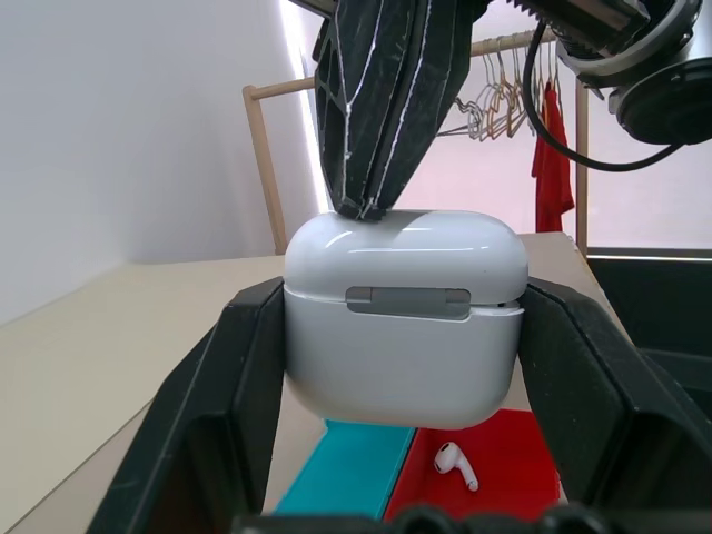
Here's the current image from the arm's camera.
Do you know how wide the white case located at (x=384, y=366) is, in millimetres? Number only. 47
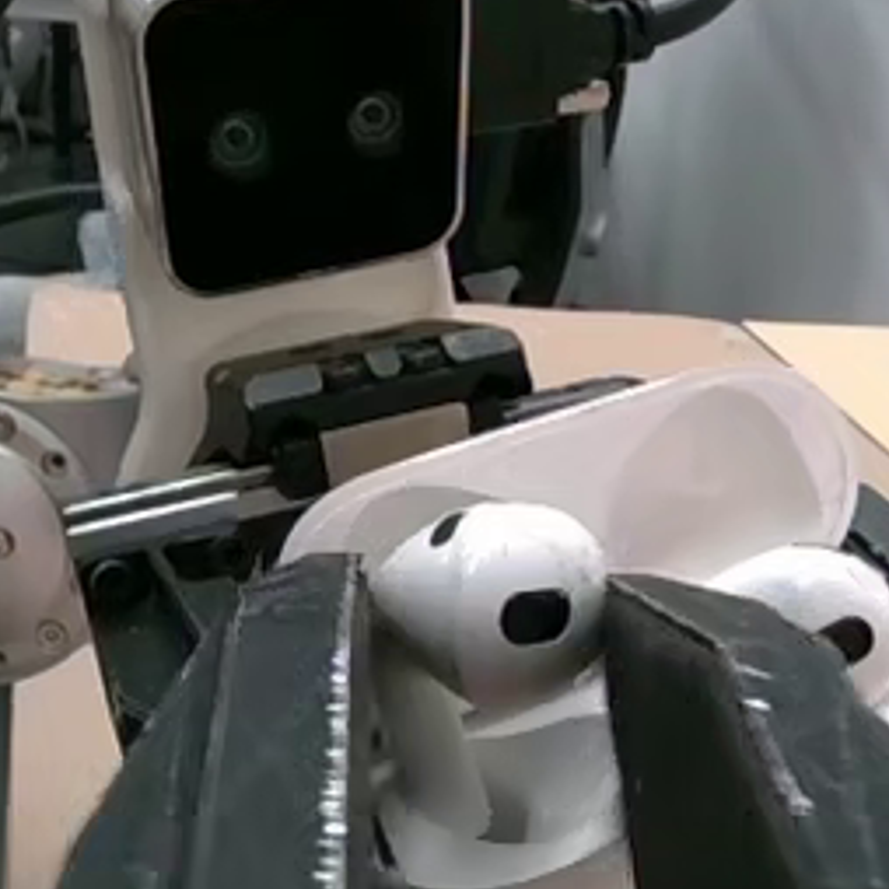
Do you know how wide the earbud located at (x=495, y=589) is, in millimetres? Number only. 15
